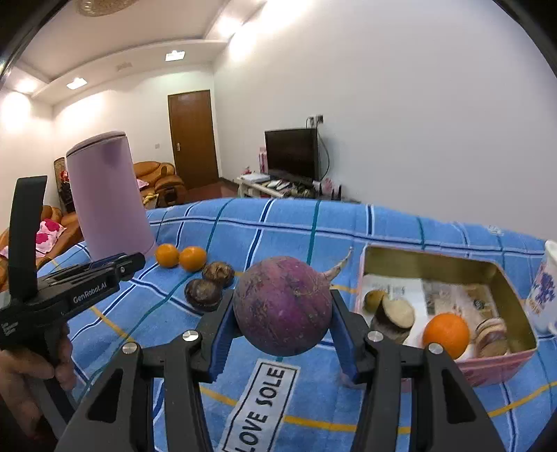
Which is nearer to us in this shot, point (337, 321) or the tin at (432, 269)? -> Point (337, 321).
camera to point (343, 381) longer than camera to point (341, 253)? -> No.
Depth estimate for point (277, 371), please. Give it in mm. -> Approximately 153 mm.
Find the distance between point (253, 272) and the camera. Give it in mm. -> Approximately 98 mm.
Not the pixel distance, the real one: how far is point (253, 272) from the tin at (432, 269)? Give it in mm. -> Approximately 234 mm.
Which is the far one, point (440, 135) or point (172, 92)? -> Point (172, 92).
